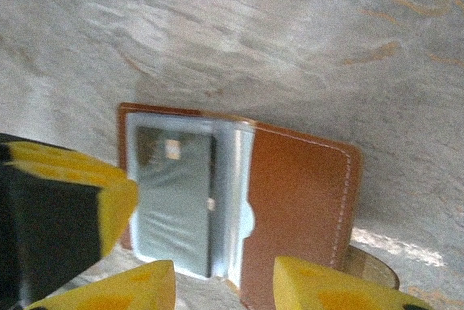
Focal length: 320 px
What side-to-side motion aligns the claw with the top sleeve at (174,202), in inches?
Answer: Looks like 1.1 inches to the left.
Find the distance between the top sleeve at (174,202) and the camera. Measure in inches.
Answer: I'd estimate 7.4 inches.
